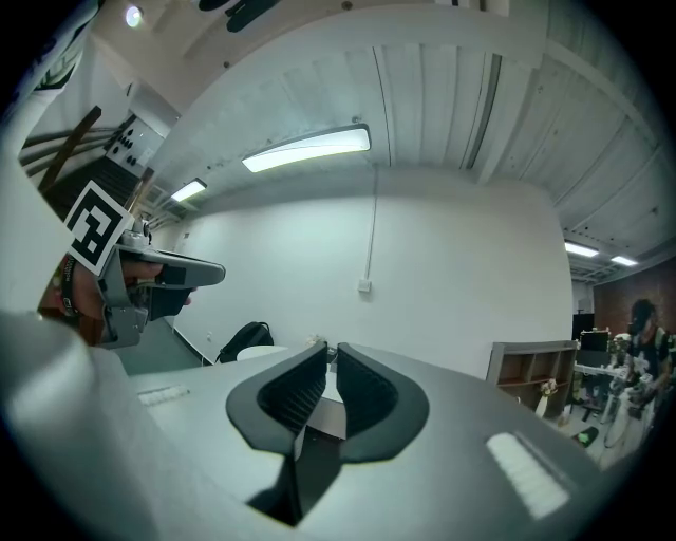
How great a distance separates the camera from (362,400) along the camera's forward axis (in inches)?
2.92

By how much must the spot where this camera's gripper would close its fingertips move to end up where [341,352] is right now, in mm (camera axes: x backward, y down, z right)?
(11, 3, 12)

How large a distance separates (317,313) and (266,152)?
1.389m

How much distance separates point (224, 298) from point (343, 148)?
6.336ft

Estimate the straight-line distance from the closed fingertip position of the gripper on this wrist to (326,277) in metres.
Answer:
1.197

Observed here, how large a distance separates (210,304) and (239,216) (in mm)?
1246

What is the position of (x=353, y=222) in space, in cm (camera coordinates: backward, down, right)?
(-136.8, -38.2, 16.4)

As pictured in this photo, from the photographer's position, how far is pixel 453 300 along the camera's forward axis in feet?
3.108

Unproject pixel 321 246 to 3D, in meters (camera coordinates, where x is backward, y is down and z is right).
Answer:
(-1.401, -0.170, -0.115)

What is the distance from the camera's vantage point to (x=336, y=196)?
152.0 centimetres

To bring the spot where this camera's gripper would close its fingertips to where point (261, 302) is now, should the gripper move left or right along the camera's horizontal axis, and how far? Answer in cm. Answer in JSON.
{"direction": "left", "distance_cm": 69.8}

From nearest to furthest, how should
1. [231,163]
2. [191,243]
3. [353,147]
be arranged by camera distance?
[353,147] < [231,163] < [191,243]

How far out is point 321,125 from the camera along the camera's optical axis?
1129mm

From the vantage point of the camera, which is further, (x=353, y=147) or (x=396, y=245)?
(x=396, y=245)

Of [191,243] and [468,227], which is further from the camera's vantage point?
[191,243]

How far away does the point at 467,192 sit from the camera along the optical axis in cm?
110.5

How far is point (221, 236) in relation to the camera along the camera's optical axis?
2.013 metres

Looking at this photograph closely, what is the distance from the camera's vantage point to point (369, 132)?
0.864 meters

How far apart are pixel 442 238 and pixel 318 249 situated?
40.25 inches

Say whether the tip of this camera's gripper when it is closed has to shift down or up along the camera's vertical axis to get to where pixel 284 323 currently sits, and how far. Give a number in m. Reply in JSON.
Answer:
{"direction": "down", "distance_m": 0.447}

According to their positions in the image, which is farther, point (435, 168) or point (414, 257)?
point (435, 168)

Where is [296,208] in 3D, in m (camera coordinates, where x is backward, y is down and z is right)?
(-1.648, -0.619, -0.414)

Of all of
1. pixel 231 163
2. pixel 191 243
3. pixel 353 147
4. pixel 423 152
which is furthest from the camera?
pixel 191 243

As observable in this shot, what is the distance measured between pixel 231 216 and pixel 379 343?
2.458m

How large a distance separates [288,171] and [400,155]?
128.3 cm

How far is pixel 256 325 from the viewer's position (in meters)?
1.239

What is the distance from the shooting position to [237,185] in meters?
2.103
